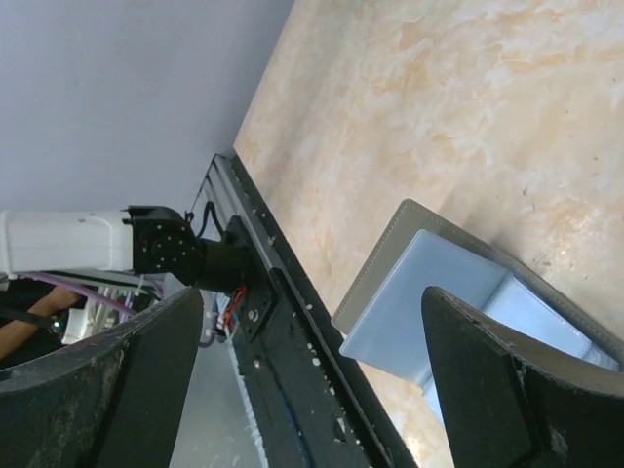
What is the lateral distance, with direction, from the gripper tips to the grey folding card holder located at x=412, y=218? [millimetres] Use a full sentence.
To line the gripper up with the grey folding card holder located at x=412, y=218, it needs to move 58 mm right.

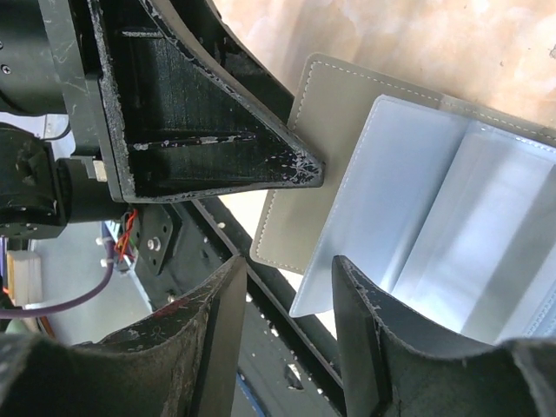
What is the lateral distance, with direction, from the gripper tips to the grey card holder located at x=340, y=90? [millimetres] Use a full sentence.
To line the gripper up with the grey card holder located at x=340, y=90, it needs to move 22 mm right.

